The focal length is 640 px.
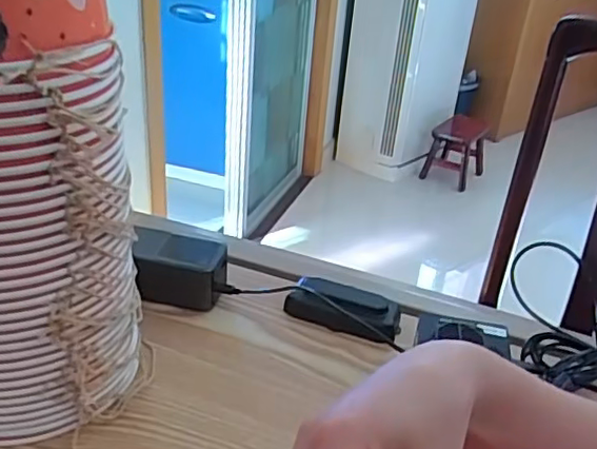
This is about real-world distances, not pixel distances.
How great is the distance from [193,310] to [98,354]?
0.515 ft

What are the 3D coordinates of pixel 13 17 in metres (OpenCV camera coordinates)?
(-0.141, -0.102, 0.328)

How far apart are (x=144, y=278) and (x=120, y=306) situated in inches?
5.36

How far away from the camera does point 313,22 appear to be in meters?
2.363

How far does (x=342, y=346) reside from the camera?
0.572 meters

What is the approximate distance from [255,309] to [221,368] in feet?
0.278

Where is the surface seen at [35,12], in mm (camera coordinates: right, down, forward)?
(-133, -107, 333)

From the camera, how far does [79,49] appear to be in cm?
35.7

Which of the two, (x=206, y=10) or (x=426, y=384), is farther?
(x=206, y=10)

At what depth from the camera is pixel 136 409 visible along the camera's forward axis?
48.7 cm

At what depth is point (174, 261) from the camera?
585mm

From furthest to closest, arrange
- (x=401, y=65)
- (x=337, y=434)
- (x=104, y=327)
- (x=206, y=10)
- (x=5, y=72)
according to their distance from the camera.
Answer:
(x=401, y=65), (x=206, y=10), (x=104, y=327), (x=5, y=72), (x=337, y=434)

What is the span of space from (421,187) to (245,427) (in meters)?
2.291

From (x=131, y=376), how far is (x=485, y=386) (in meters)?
0.296

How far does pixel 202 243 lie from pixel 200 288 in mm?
45

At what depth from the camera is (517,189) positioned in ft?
3.603

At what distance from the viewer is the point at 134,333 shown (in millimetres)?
498

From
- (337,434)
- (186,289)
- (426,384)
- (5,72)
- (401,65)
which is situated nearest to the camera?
(337,434)

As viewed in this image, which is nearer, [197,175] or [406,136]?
[197,175]

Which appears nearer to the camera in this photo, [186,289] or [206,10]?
[186,289]

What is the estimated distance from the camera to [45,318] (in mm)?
414

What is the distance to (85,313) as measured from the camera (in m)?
0.424

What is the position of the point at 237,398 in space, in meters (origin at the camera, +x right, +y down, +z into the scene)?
(-0.048, 0.138, 0.506)
